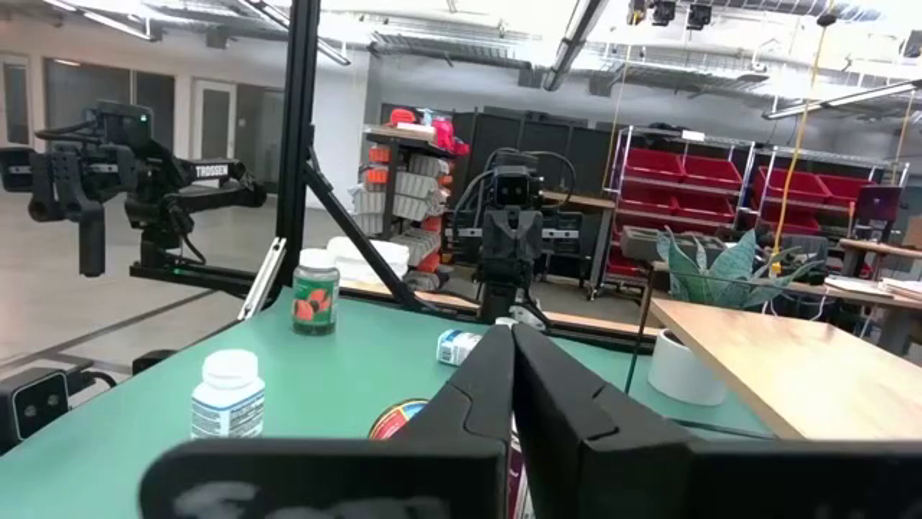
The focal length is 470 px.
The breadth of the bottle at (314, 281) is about 5.8 centimetres.
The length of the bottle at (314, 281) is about 11.8 centimetres.
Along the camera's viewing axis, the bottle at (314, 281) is 63.4 centimetres out.
